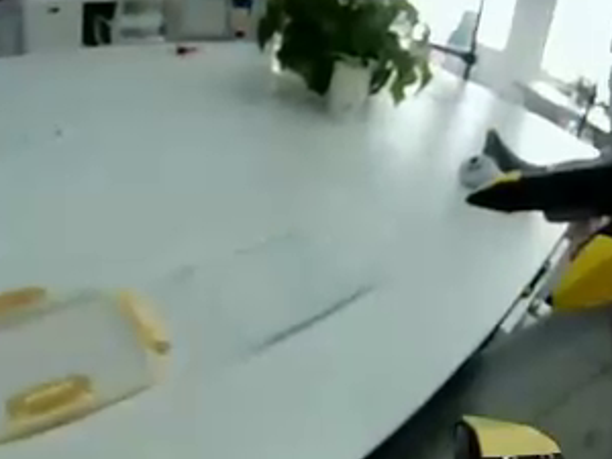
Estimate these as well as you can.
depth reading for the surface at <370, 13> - 803 mm
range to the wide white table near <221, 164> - 587 mm
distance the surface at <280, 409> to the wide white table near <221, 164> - 379 mm
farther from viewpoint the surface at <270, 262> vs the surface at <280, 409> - the surface at <270, 262>
